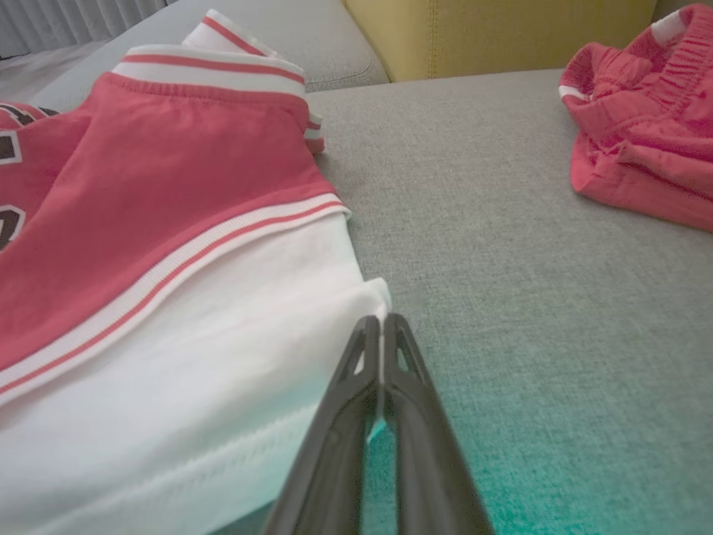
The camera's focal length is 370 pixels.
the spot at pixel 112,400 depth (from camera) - 11 centimeters.
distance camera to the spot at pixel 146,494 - 9 centimeters.
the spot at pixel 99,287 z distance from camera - 14 centimeters.
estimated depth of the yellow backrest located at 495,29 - 43 centimeters.
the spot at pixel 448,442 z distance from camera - 6 centimeters.
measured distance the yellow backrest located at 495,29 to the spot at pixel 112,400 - 50 centimeters.
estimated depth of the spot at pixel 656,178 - 15 centimeters.
